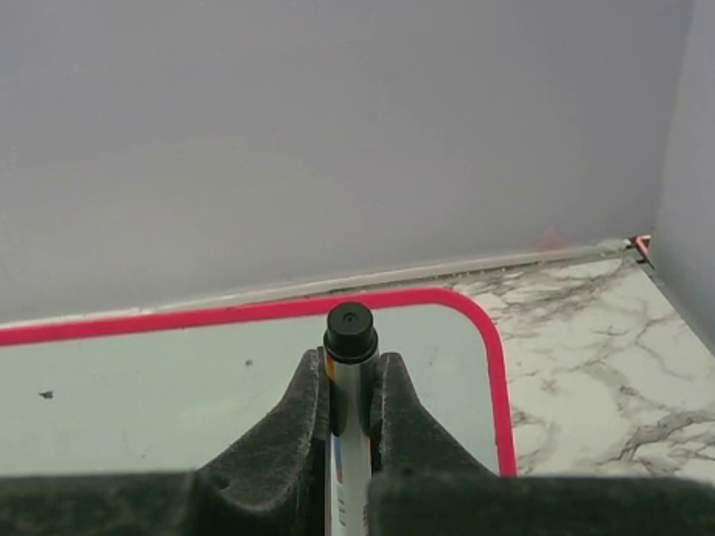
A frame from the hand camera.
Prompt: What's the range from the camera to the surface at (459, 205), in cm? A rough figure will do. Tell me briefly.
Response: The scene depth at the surface at (459, 205) is 62cm.

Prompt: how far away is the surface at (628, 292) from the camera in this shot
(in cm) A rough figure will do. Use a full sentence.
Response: Looking through the camera, the surface at (628, 292) is about 57cm away.

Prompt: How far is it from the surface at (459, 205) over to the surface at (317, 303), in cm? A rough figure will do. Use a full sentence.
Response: The estimated distance from the surface at (317, 303) to the surface at (459, 205) is 43cm.

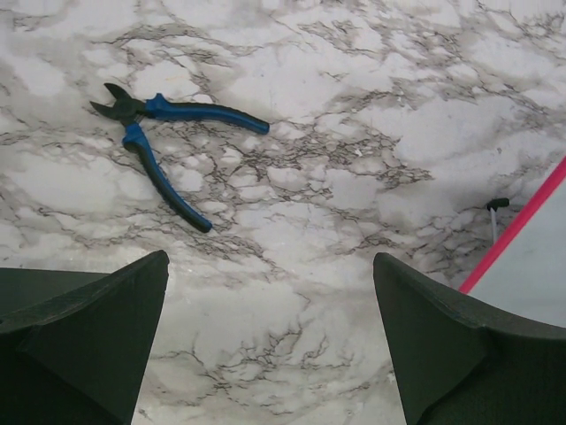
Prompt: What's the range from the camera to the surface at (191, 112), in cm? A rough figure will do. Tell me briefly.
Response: The scene depth at the surface at (191, 112) is 31cm.

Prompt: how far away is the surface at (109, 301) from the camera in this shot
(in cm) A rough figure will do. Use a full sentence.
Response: Looking through the camera, the surface at (109, 301) is about 10cm away.

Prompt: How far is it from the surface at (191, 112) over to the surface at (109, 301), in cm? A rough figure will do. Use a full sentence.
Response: The estimated distance from the surface at (109, 301) to the surface at (191, 112) is 24cm.

